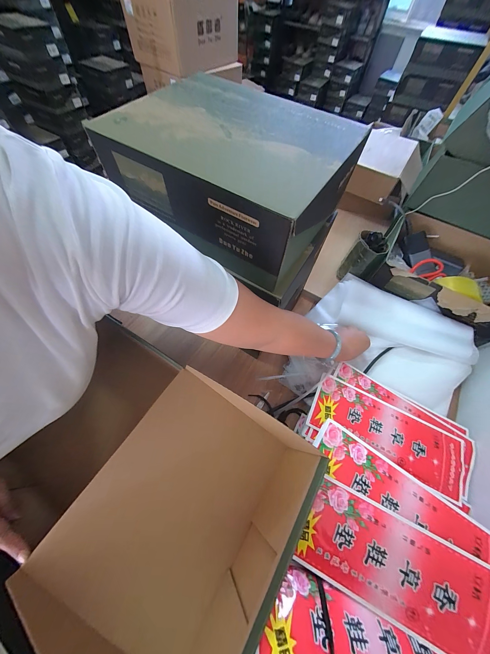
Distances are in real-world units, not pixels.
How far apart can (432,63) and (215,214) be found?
2070 millimetres

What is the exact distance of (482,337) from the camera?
537mm

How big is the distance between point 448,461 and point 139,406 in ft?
2.162

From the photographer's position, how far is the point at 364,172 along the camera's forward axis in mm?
684

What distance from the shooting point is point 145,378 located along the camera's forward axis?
0.549 metres

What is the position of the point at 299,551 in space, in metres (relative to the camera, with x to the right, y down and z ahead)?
(0.078, 0.321, 0.314)

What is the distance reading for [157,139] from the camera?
293 mm

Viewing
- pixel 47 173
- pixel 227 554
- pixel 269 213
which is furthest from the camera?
pixel 227 554

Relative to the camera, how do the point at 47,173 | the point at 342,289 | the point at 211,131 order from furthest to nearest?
the point at 342,289 → the point at 211,131 → the point at 47,173

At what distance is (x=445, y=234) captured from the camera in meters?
0.654

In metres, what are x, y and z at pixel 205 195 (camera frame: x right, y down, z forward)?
(-0.049, -0.162, 0.270)

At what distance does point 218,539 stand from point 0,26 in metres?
2.931

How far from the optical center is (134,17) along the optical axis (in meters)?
1.538

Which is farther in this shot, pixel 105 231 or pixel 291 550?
pixel 291 550

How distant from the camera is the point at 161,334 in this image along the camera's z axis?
589mm

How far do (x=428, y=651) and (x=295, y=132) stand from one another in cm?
68.2

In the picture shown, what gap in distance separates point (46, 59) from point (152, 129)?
7.452 ft

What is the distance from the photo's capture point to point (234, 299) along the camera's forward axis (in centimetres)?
25.7

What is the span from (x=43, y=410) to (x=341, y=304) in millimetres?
599

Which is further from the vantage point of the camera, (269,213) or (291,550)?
(291,550)

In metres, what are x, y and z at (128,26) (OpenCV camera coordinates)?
(-0.877, -2.260, 1.651)

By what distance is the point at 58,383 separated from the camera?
22.9 centimetres
